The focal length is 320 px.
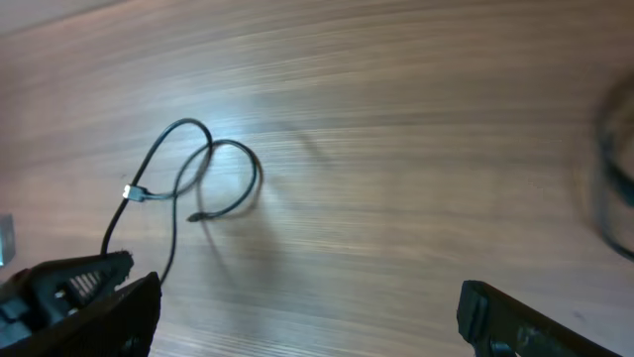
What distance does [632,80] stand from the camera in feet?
0.975

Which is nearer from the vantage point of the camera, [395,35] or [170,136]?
[395,35]

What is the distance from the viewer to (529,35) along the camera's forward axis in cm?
32.5

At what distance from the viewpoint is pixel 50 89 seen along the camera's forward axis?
22.43 inches

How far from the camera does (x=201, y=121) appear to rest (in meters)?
0.460

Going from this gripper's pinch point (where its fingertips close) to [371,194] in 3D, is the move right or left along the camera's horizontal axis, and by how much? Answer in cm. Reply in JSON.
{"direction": "right", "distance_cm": 6.9}

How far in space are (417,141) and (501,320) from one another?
30.3cm

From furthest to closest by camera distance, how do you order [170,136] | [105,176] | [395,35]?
[105,176]
[170,136]
[395,35]

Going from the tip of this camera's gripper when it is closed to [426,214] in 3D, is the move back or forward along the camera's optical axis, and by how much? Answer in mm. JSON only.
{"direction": "forward", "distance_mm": 263}

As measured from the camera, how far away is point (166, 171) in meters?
0.481

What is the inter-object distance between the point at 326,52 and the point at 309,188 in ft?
0.560

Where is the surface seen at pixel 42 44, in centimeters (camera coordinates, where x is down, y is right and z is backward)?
(-24.2, -49.2, -57.6)

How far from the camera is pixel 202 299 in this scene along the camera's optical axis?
0.460 meters

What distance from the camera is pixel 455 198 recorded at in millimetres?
348

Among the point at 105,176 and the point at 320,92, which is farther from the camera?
the point at 105,176

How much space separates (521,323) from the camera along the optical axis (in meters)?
0.070

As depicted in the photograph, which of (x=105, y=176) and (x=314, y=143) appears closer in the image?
(x=314, y=143)

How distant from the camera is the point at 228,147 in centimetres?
44.5

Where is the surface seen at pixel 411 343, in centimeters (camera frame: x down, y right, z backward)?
(18.8, 11.1, -36.3)

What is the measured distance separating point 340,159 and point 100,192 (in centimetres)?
41.1

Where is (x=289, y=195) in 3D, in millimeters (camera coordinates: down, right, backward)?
(23, -31, -414)

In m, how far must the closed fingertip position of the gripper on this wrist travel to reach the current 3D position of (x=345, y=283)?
0.311

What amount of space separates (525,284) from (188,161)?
44.3 cm

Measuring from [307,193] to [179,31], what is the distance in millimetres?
312

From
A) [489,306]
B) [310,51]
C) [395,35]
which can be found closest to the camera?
[489,306]

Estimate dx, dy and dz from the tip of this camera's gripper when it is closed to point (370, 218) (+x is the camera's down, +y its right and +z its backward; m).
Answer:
(0.013, 0.068, -0.284)

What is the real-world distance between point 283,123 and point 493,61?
24.8 cm
